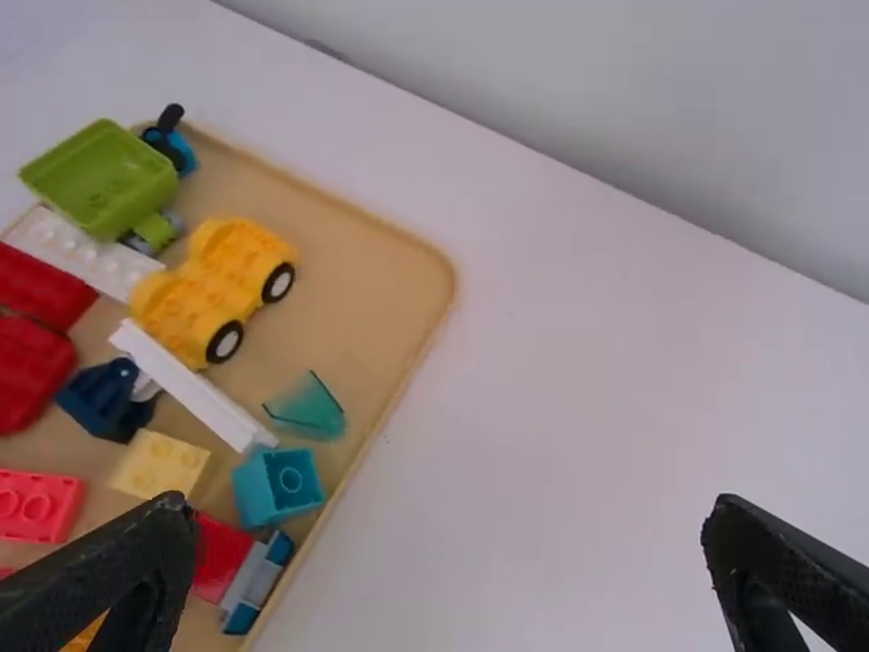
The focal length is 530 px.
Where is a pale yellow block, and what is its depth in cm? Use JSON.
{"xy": [160, 465], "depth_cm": 26.8}
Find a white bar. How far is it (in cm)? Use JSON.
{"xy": [192, 386], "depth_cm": 26.4}
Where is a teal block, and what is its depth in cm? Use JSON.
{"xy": [277, 485], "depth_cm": 26.8}
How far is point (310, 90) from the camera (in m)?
0.420
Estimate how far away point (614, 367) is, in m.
0.341
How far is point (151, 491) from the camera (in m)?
0.262
